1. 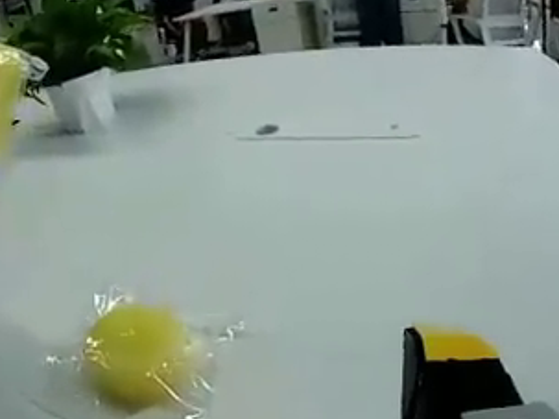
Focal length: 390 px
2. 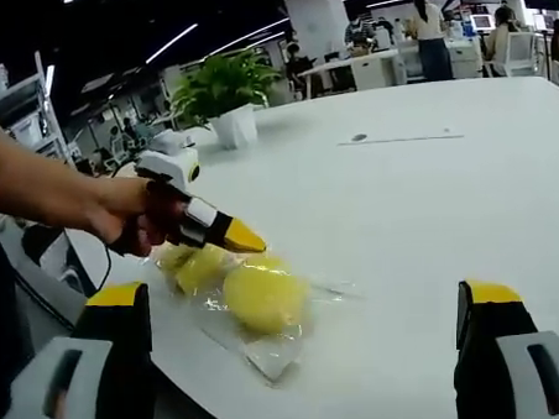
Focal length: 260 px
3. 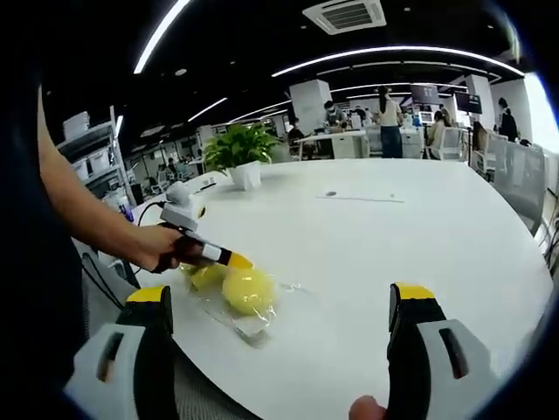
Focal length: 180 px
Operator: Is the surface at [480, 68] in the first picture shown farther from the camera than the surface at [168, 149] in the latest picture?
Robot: No.
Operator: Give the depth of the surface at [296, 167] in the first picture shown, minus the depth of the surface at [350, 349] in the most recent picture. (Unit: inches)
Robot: 14.5 inches.
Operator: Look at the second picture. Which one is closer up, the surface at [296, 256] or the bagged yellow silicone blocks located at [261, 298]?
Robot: The bagged yellow silicone blocks located at [261, 298].
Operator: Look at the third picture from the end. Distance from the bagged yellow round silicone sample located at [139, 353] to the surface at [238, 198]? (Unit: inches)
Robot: 10.4 inches.
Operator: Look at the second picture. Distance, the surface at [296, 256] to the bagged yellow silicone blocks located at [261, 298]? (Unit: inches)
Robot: 3.9 inches.
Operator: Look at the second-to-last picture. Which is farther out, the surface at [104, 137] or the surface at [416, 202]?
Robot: The surface at [104, 137].
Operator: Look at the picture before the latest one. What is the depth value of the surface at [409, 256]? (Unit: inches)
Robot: 10.3 inches.
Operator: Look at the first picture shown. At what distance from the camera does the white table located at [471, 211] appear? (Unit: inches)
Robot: 15.7 inches.
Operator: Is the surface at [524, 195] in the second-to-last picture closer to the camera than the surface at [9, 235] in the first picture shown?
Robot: Yes.
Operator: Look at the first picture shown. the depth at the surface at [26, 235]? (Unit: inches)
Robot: 18.2 inches.
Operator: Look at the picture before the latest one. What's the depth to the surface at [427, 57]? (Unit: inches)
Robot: 77.6 inches.
